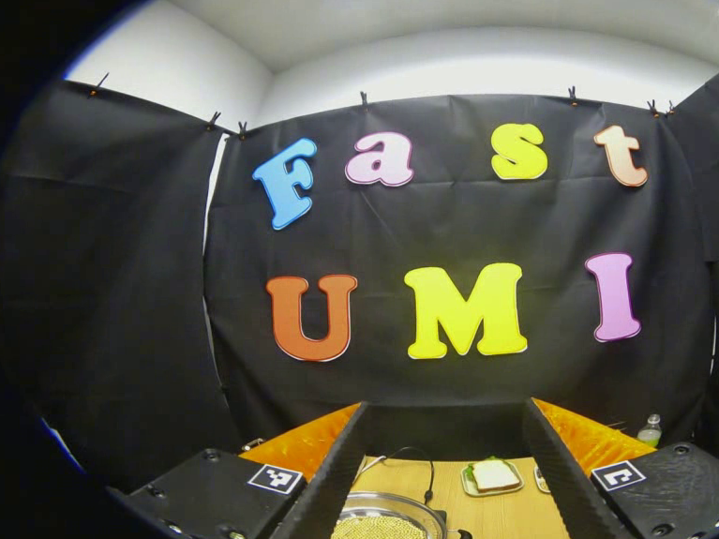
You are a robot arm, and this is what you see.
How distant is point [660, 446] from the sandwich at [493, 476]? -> 59.0 cm.
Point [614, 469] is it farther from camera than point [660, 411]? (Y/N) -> N.
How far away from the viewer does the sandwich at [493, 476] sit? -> 49.0 cm.
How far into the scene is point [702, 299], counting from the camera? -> 41.8 cm.
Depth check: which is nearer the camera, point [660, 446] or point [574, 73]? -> Point [660, 446].
